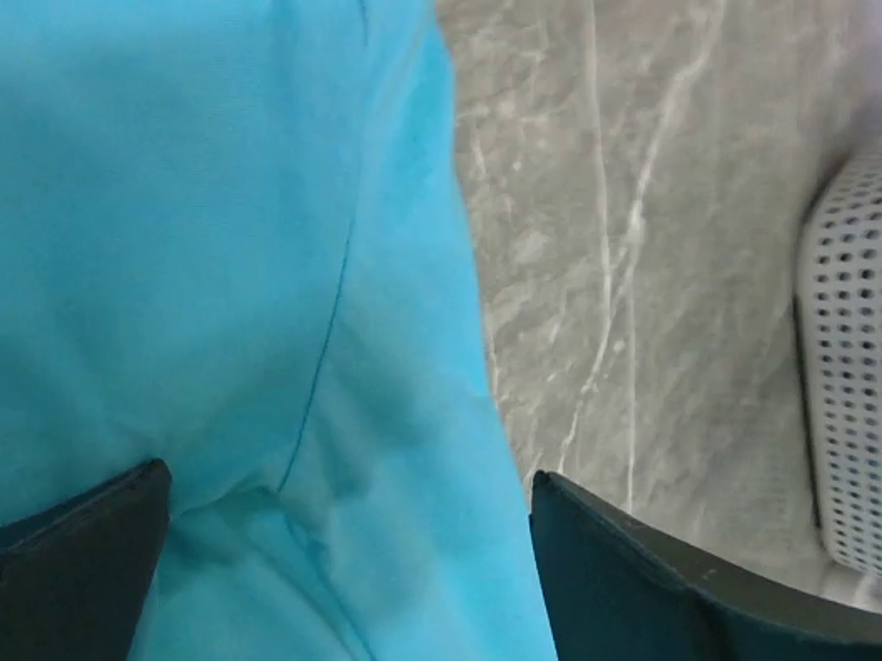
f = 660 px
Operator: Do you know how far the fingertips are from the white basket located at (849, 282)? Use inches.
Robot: 15
